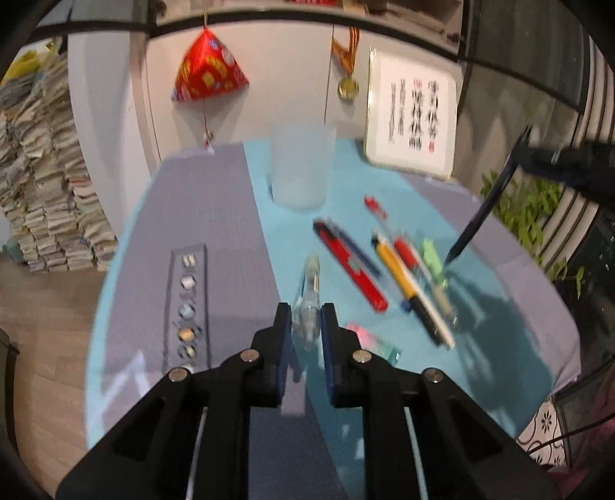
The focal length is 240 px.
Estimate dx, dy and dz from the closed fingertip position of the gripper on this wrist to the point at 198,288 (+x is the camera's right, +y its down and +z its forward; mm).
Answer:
(-98, -1, 62)

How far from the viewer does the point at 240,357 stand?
0.245 ft

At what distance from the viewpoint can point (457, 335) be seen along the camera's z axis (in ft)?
0.568

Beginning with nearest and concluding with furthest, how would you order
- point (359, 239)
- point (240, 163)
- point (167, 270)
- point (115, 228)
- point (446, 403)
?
point (446, 403) < point (167, 270) < point (359, 239) < point (240, 163) < point (115, 228)

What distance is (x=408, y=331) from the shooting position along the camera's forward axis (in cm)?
17.7

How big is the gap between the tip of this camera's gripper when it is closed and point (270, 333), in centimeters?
4.3

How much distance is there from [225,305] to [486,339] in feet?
0.802

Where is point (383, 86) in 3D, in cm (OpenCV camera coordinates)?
(13.9, -30.8, 34.8)

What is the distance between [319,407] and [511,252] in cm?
35.0

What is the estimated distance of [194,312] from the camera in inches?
6.89

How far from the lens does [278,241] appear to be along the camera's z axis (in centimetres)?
24.4

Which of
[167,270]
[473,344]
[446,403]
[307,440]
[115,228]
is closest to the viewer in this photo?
[446,403]

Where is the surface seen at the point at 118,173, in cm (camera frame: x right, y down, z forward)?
(-57.3, -23.4, 50.7)

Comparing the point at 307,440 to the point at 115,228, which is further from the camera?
the point at 115,228

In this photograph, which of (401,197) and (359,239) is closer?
(359,239)

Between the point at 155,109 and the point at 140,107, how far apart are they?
49 mm

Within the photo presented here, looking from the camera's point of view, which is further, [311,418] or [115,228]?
[115,228]

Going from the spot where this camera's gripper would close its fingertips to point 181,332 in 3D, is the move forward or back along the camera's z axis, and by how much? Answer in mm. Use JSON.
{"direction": "forward", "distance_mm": 29}

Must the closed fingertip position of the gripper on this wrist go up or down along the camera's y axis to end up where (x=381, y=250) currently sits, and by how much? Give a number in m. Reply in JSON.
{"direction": "up", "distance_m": 0.035}

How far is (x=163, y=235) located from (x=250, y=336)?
6.43 inches

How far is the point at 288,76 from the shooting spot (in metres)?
0.523

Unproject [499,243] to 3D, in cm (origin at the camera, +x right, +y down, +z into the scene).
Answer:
(29.5, -1.2, 27.6)

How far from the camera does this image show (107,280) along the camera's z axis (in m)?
0.181

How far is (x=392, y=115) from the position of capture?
36.8 cm

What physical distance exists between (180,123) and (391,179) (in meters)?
0.590

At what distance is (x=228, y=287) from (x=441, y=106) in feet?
1.610

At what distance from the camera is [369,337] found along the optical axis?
164mm
